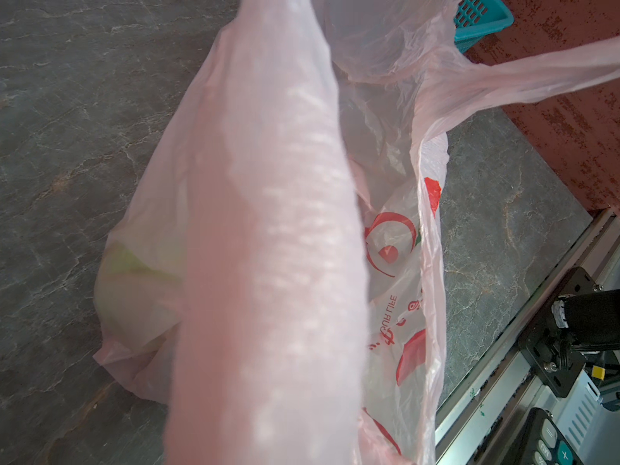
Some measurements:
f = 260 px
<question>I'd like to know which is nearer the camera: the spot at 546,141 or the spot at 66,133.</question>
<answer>Weighing the spot at 546,141 against the spot at 66,133 for camera distance, the nearer is the spot at 66,133.</answer>
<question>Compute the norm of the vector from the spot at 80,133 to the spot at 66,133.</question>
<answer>As the crow flies, the spot at 80,133 to the spot at 66,133 is 1.2 cm.</answer>
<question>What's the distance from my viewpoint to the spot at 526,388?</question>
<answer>The spot at 526,388 lies at roughly 32.3 cm from the camera.</answer>
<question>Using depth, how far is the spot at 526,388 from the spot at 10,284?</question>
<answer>The distance from the spot at 526,388 to the spot at 10,284 is 52.6 cm.</answer>
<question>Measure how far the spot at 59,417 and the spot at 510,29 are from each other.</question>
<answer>The 3D distance between the spot at 59,417 and the spot at 510,29 comes to 85.4 cm.</answer>
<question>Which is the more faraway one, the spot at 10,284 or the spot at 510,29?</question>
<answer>Ranking the spot at 10,284 and the spot at 510,29 by depth, the farther comes out as the spot at 510,29.</answer>
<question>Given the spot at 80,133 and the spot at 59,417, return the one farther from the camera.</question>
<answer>In terms of distance to the camera, between the spot at 80,133 and the spot at 59,417 the larger belongs to the spot at 80,133.</answer>
